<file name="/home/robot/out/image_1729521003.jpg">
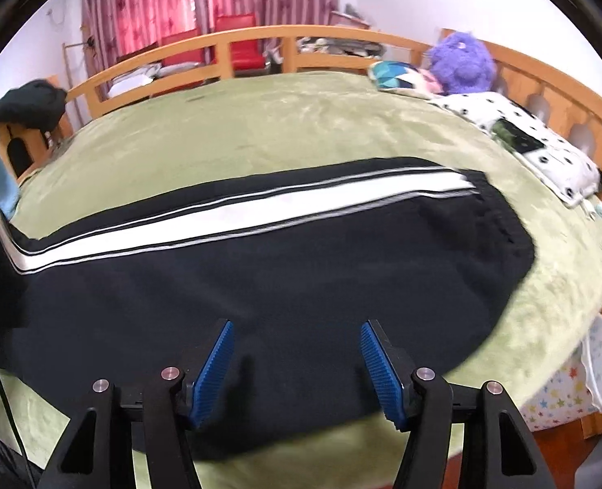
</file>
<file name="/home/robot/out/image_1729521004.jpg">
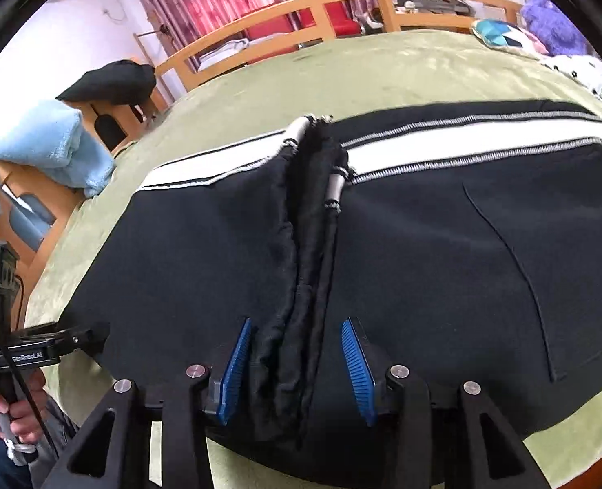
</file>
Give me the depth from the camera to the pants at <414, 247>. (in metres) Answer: About 0.136 metres.
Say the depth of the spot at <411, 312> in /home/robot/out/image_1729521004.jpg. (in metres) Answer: About 0.118 metres.
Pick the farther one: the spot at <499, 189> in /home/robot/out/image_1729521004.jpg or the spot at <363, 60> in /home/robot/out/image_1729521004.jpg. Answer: The spot at <363, 60> in /home/robot/out/image_1729521004.jpg.
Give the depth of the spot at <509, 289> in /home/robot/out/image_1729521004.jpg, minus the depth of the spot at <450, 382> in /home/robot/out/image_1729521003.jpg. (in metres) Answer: -0.050 metres.
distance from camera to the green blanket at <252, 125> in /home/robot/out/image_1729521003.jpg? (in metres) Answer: About 0.503 metres.
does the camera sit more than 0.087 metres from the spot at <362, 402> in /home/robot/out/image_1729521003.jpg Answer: Yes.
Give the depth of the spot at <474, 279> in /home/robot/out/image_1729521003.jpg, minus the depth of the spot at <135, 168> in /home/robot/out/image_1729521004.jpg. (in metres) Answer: -0.351 metres.
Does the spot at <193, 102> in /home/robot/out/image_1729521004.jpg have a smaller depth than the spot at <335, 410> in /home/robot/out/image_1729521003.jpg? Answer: No.
